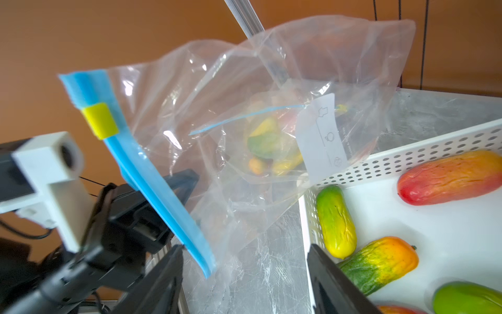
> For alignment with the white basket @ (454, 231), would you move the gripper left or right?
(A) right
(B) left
A
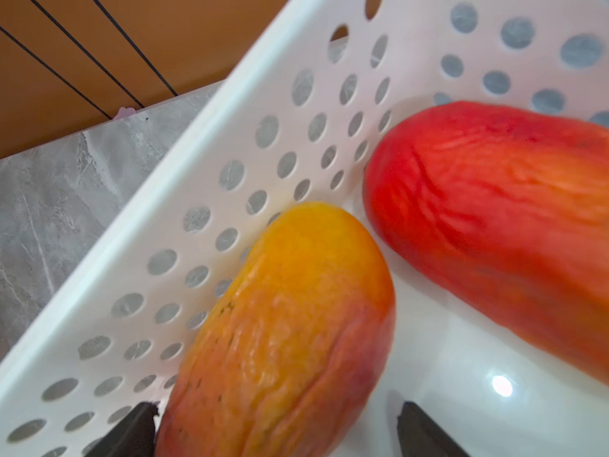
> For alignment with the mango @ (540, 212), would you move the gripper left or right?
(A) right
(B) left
A
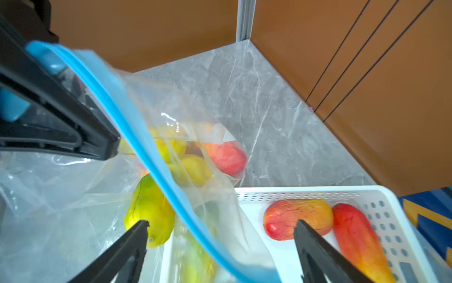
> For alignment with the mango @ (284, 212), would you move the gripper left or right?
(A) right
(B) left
A
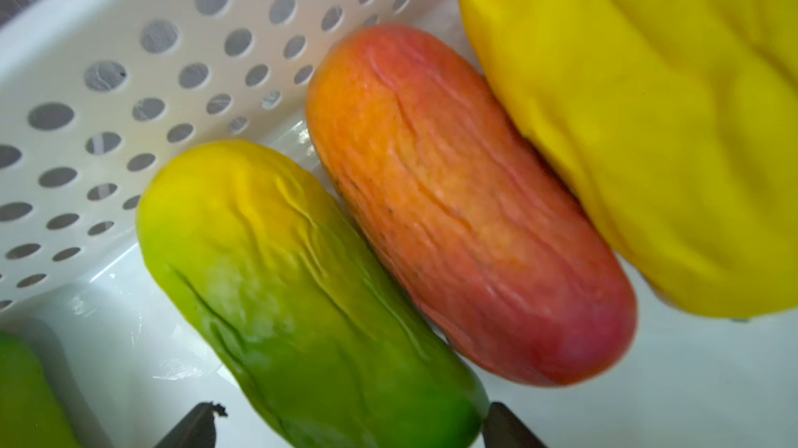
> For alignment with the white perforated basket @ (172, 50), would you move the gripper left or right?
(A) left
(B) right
A
